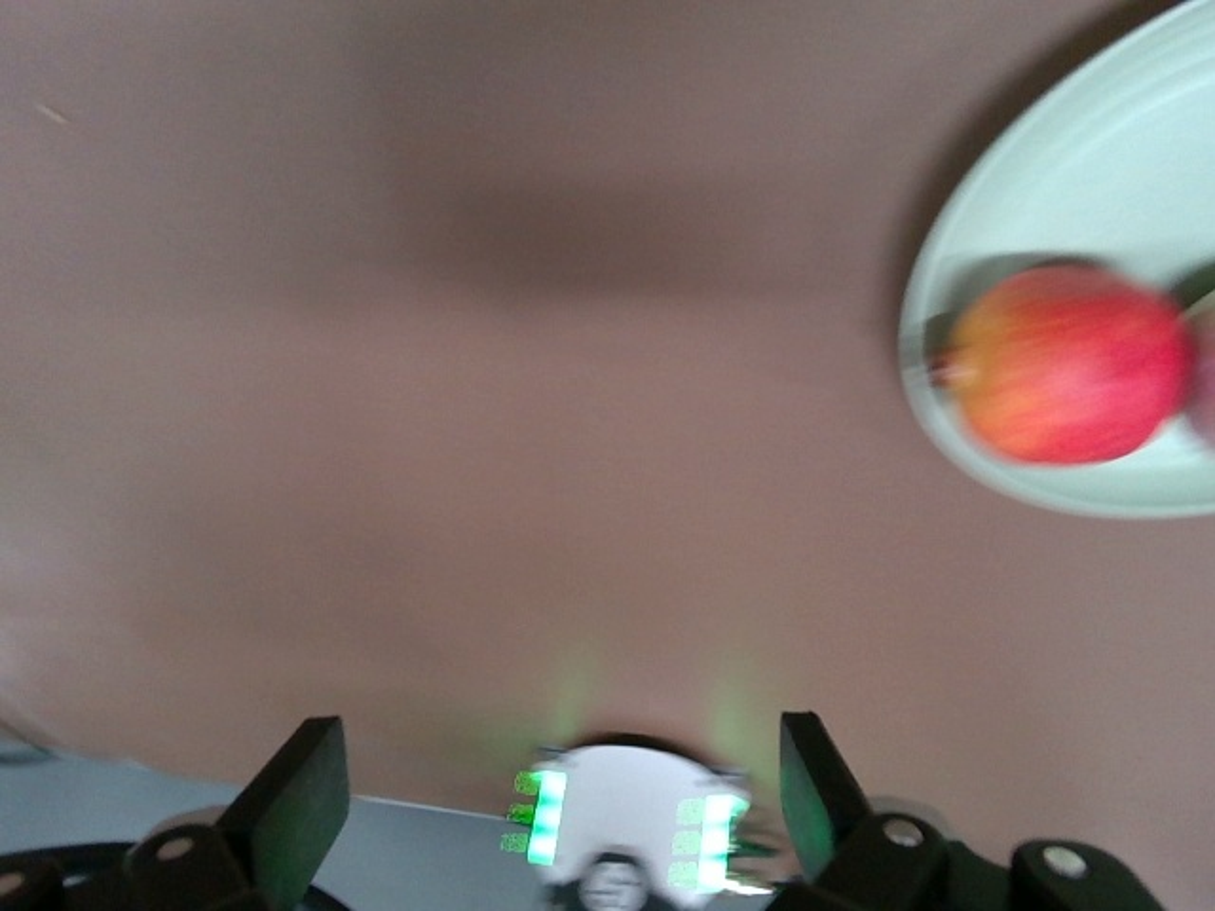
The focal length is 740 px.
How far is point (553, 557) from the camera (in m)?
0.480
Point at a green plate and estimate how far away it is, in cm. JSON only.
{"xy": [1103, 175], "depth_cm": 26.3}
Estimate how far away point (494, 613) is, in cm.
54.0
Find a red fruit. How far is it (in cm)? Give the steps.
Pixel: (1065, 365)
Edges: (964, 315), (1167, 417)
Span in pixels = √((1167 - 964)² + (417 - 315)²) = 227 px
Physical span ≈ 7.8 cm
Depth = focal length × physical span / span in pixels = 740 × 7.8 / 227 = 25.4 cm
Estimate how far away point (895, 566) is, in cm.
42.8
